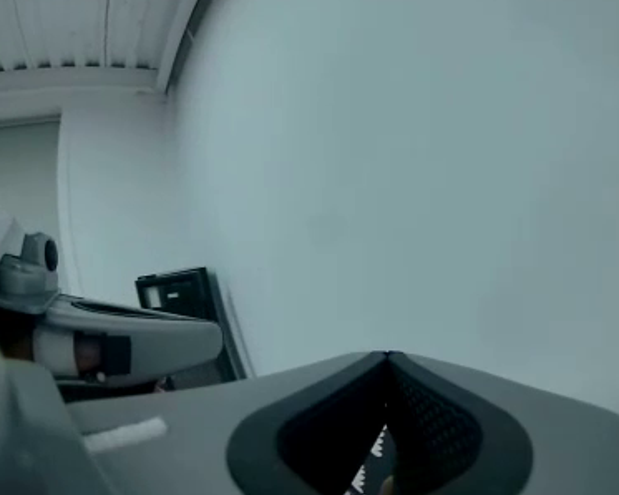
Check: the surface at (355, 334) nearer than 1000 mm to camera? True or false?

true

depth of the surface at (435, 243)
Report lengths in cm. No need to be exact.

35 cm.

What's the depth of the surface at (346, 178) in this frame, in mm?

Somewhere near 495 mm.

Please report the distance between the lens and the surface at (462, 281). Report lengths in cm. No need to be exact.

Roughly 33 cm.

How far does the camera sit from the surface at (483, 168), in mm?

It's roughly 268 mm from the lens.

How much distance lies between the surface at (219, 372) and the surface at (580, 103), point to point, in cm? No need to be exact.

174 cm or so.

